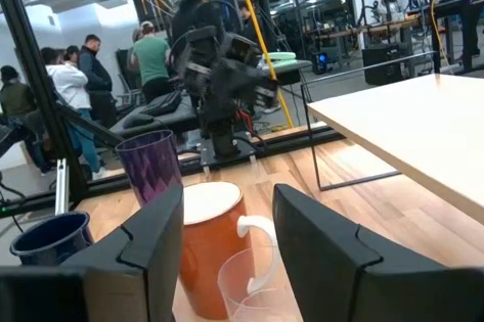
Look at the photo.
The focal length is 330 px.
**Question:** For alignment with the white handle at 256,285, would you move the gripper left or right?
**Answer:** right

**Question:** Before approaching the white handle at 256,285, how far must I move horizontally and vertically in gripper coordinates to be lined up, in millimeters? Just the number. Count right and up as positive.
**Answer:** (35, -169)

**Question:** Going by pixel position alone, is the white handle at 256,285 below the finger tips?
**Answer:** yes

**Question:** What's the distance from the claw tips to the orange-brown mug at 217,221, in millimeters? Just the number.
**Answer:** 201

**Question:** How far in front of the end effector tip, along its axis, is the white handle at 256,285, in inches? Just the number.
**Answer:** 5.3

